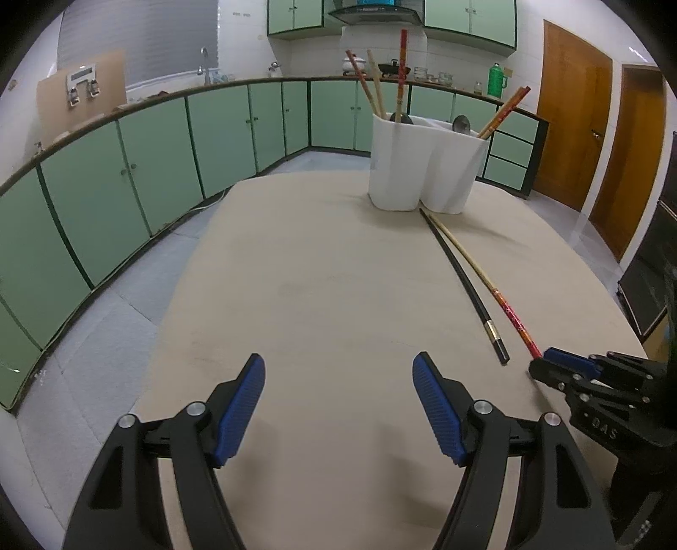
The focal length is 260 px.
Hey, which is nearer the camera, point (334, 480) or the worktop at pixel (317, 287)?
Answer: Point (334, 480).
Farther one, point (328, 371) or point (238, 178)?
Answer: Point (238, 178).
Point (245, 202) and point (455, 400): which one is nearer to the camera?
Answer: Point (455, 400).
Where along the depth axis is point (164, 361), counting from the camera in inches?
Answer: Approximately 6.6 inches.
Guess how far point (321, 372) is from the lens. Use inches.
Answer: Approximately 6.7 inches.
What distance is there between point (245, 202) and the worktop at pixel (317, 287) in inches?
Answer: Approximately 8.4 inches.
